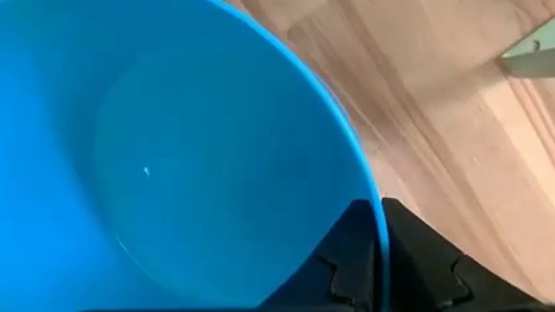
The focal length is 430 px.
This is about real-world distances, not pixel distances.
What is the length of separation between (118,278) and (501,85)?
226 mm

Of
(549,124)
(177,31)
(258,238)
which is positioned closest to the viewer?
(177,31)

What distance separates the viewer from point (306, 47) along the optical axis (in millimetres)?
264

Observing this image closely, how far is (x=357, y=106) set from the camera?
0.264 m

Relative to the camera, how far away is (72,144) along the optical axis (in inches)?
5.77

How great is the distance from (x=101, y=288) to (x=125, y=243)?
0.63 inches

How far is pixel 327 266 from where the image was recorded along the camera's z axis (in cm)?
6.9

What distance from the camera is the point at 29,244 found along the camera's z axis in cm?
14.3

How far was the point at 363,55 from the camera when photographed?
0.847 feet

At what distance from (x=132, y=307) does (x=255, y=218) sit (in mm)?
50

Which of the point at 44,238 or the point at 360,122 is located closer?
the point at 44,238

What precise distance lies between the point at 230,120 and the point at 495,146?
0.637 ft

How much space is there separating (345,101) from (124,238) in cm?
15.7

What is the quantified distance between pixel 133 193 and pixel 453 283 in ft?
0.382

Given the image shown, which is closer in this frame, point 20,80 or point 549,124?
point 20,80

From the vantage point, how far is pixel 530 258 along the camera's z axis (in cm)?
26.0

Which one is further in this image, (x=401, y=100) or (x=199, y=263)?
(x=401, y=100)

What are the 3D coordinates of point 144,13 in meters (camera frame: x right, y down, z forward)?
(-0.033, -0.036, 0.112)

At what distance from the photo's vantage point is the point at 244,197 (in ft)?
0.455

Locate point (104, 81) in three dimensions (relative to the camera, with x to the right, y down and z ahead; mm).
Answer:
(-52, -23, 136)

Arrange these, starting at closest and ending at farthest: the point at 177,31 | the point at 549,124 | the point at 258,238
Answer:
the point at 177,31, the point at 258,238, the point at 549,124

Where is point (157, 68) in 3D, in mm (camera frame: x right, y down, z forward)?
(-34, -26, 130)

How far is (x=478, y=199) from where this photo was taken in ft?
0.853
